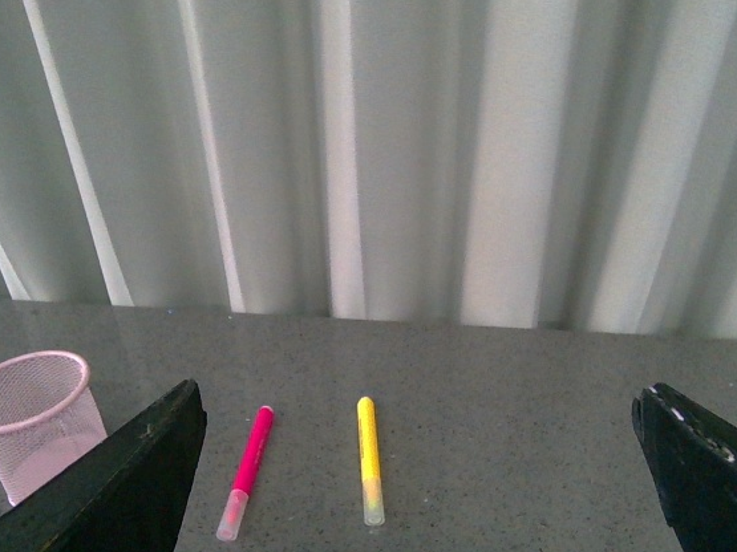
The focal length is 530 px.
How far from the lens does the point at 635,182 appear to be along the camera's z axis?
0.548 m

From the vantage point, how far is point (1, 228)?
63.6cm

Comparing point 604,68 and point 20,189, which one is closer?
point 604,68

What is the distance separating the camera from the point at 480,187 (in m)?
0.568

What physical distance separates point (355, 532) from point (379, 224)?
32.0 cm

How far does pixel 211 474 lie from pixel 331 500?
0.348ft

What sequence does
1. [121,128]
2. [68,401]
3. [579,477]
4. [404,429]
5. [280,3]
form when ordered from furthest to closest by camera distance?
[121,128] → [280,3] → [404,429] → [579,477] → [68,401]

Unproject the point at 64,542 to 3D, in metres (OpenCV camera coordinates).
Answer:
(-0.036, 0.032, 0.062)

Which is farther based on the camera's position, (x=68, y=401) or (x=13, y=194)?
(x=13, y=194)

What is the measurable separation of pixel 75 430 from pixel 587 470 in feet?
1.341

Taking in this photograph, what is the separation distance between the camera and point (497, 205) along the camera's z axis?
570 mm

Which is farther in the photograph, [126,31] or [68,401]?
[126,31]

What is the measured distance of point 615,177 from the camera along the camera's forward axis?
0.568m

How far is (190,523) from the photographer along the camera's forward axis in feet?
1.311

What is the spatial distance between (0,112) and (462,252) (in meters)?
0.543

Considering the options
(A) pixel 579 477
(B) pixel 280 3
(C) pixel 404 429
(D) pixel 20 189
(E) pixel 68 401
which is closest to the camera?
(E) pixel 68 401

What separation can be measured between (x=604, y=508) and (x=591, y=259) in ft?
1.008

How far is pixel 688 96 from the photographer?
19.27 inches

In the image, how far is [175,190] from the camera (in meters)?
0.656

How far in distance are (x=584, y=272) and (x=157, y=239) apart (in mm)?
532

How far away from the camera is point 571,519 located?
0.401m

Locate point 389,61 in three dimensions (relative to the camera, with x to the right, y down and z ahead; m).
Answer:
(0.020, -0.206, 0.508)

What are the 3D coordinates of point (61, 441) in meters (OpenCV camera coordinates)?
(-0.224, 0.121, 0.382)
